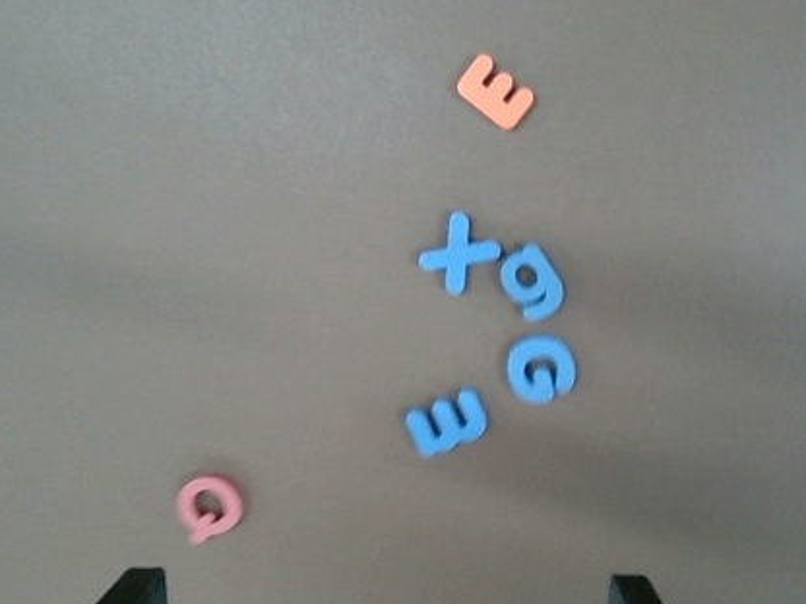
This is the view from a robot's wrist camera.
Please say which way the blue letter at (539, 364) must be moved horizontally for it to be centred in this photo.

Left.

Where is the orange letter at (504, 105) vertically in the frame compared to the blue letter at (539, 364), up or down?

Up.

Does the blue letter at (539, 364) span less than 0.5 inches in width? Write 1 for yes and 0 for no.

0

